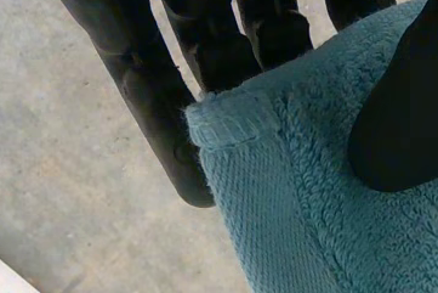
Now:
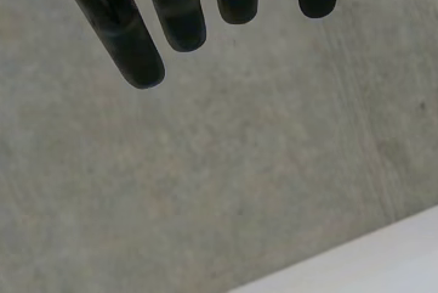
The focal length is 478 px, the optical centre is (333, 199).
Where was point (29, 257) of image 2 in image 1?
[114, 235]
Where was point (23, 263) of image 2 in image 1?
[111, 244]
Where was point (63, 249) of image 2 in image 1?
[148, 212]
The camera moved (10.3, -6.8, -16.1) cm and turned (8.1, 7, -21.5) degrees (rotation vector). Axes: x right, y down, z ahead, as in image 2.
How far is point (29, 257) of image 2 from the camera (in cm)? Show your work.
In image 1: (114, 235)
Lens distortion: small
Corrected for the turn = (114, 235) rotated by (-8.1, -7, 21.5) degrees = (27, 206)
Disparity in y = 206 - 257 = -51 px
Pixels from centre = 206 - 199 = 7 px
Depth = (focal length * move down - pixels from centre * move ahead) / disparity = (478 * (-6.8) - 7 * (-16.1)) / (-51) = (-3250.4 - (-112.7)) / (-51) = -3137.7 / (-51) = 61.5 cm
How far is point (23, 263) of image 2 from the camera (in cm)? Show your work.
In image 1: (111, 244)
Lens distortion: small
Corrected for the turn = (111, 244) rotated by (-8.1, -7, 21.5) degrees = (19, 214)
Disparity in y = 214 - 263 = -49 px
Pixels from centre = 214 - 199 = 15 px
Depth = (focal length * move down - pixels from centre * move ahead) / disparity = (478 * (-6.8) - 15 * (-16.1)) / (-49) = (-3250.4 - (-241.5)) / (-49) = -3008.9 / (-49) = 61.4 cm
